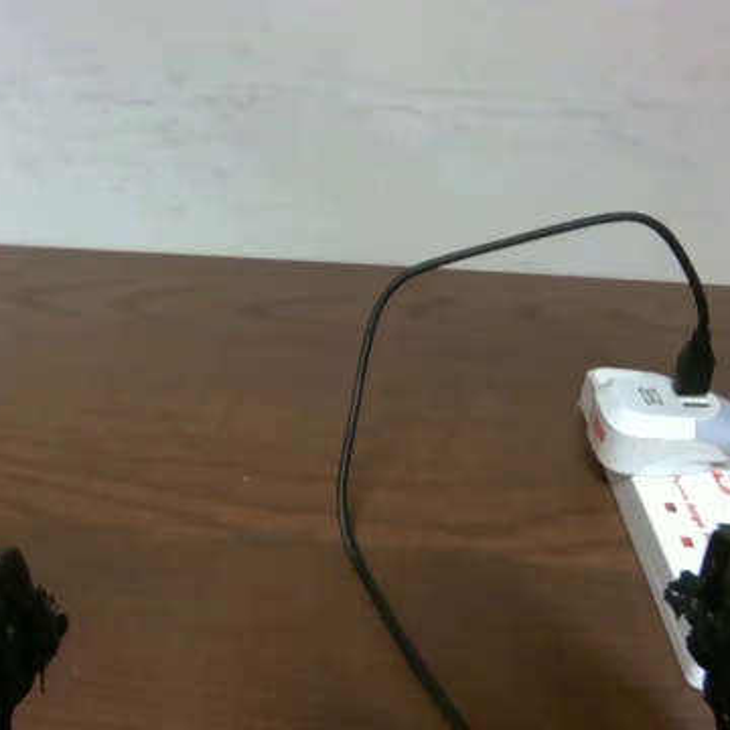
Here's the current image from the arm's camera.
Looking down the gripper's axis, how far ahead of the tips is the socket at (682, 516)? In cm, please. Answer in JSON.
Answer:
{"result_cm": 17.9}
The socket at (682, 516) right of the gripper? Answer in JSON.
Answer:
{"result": true}
